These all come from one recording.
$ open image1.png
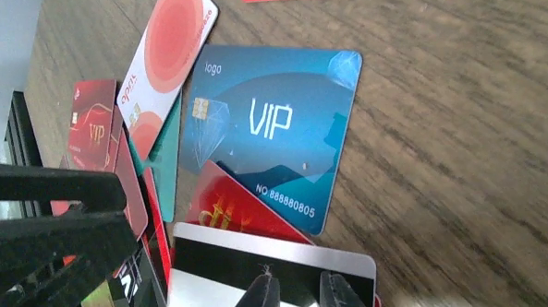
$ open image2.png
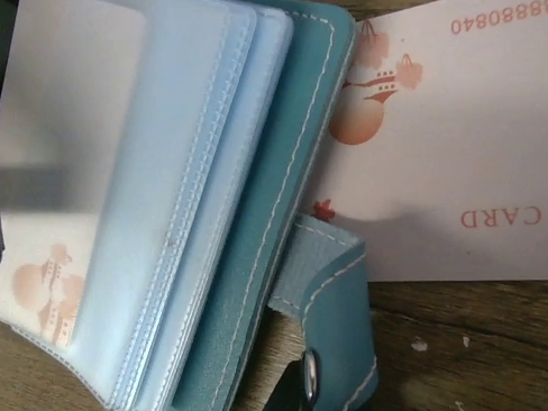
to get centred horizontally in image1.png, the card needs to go right.
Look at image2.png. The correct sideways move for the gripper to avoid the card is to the left.
